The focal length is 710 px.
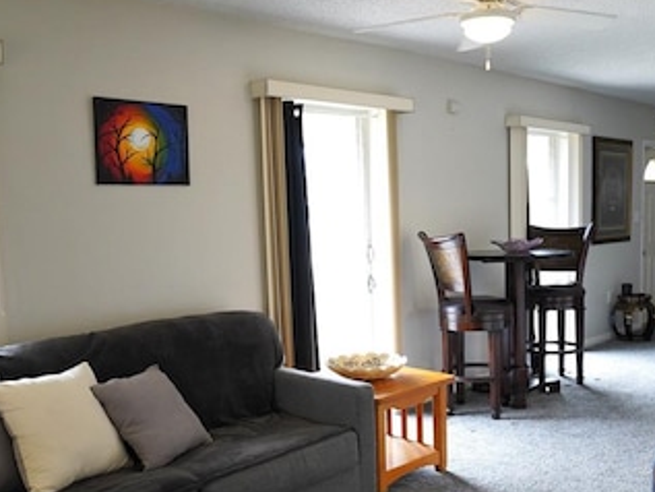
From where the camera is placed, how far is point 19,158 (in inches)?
118

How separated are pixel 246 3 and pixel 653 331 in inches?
216

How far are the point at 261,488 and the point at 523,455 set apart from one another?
68.5 inches

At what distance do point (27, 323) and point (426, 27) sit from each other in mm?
2670

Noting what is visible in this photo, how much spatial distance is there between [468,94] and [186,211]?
2548 millimetres

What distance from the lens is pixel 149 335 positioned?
3.08 meters

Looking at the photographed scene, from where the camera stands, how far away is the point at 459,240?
4.26 meters

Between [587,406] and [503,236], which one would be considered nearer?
[587,406]

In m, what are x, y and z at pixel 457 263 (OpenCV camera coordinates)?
(0.81, 0.12, 4.37)

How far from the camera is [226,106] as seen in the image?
3.72m

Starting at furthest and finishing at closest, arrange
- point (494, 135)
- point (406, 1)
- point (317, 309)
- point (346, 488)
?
point (494, 135) > point (317, 309) > point (406, 1) > point (346, 488)

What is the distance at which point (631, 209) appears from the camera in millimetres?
7277

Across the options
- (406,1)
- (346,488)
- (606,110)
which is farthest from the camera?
(606,110)

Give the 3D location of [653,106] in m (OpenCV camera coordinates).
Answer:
(3.47, -1.46, 7.60)

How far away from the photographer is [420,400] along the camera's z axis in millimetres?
3358

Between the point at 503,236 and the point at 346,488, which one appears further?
the point at 503,236

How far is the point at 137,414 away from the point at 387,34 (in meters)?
2.70

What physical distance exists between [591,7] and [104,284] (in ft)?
9.36

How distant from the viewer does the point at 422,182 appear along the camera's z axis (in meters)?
4.84

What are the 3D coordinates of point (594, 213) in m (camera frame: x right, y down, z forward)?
(2.50, -0.29, 6.62)

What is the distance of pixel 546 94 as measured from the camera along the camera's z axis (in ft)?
19.7

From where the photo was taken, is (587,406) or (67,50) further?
(587,406)

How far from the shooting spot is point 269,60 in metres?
3.92
